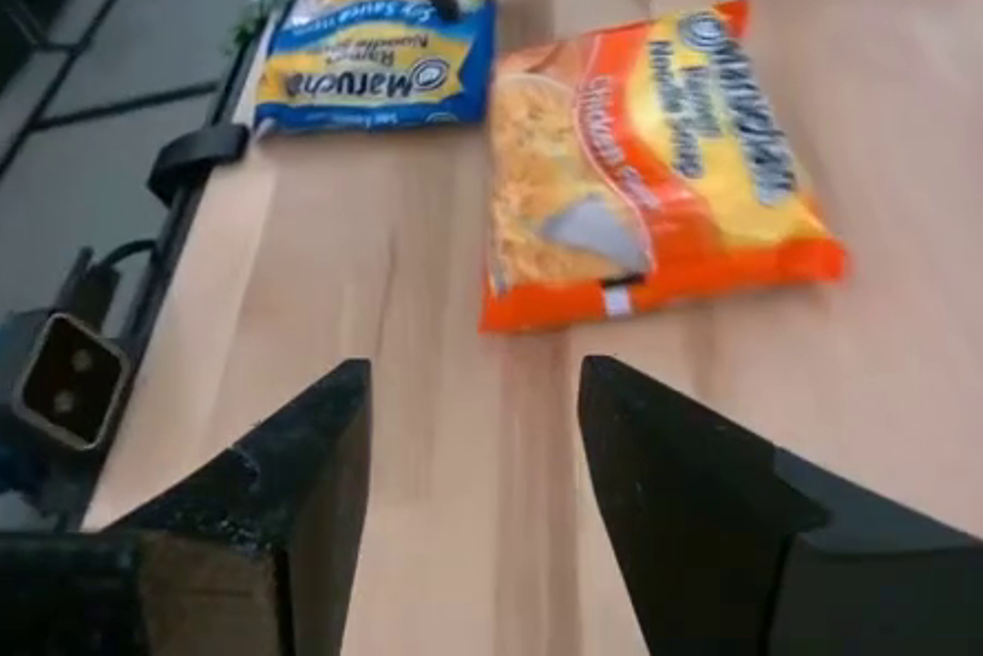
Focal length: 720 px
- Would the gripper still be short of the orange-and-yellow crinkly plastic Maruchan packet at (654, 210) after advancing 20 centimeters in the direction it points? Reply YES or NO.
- NO.
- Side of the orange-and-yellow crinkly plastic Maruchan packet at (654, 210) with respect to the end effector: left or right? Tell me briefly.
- Right!
